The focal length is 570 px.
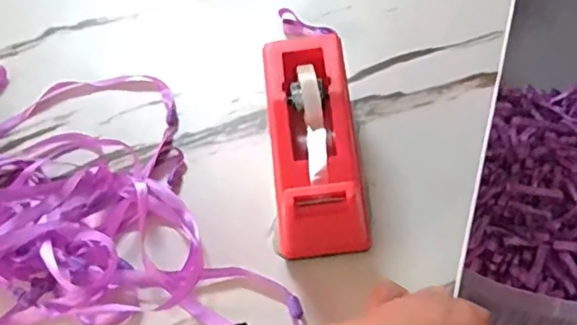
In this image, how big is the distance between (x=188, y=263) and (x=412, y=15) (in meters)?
0.307

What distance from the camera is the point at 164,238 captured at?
42.5cm

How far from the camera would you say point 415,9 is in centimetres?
53.4

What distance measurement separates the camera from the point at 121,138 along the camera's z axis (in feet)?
1.562

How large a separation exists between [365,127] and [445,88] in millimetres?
78

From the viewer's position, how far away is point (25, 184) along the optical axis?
1.449 feet

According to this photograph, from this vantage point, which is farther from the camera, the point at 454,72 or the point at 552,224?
the point at 552,224

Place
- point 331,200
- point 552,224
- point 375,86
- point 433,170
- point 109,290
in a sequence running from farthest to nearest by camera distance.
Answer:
point 552,224
point 375,86
point 433,170
point 109,290
point 331,200

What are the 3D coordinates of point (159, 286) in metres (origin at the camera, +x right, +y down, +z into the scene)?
(-0.089, 0.086, 0.393)

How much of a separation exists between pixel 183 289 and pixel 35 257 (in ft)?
0.380

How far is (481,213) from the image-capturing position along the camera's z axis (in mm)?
760

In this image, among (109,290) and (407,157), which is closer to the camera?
(109,290)

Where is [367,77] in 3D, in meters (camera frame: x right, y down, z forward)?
(0.066, -0.071, 0.480)

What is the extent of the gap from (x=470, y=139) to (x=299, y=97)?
0.146 meters

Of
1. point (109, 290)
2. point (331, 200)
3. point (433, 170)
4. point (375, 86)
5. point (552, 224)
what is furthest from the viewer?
point (552, 224)

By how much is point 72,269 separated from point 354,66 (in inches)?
10.79

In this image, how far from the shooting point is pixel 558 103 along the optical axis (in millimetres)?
855

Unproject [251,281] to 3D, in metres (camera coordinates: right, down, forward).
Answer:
(-0.025, 0.080, 0.386)

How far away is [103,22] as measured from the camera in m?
0.565

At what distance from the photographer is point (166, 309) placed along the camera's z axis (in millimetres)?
375

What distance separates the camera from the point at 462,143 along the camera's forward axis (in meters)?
0.441

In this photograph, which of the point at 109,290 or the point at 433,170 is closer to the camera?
the point at 109,290

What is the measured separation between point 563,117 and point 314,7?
47.9cm
